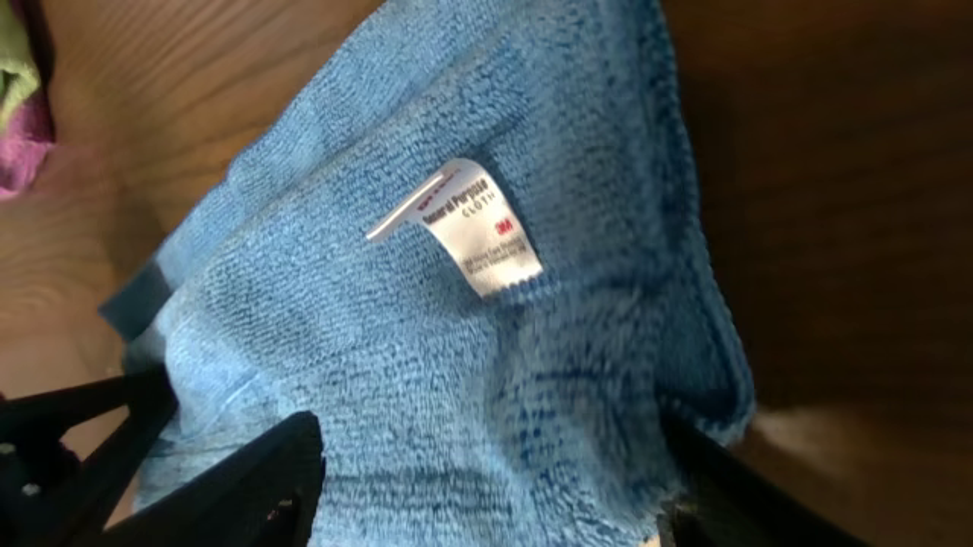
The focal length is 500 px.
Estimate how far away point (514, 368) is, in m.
0.102
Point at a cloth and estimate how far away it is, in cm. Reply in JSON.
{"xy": [488, 400], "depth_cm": 10.9}
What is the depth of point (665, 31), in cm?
7.8
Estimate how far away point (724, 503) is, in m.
0.066
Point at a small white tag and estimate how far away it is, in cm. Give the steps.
Position in the image: (458, 204)
Edges: (415, 192), (501, 288)
Span in pixels = √((501 - 415)² + (288 - 192)²) = 129 px
Actual span ≈ 2.9 cm
Depth = focal length · actual span / span in pixels = 500 · 2.9 / 129 = 11.2 cm
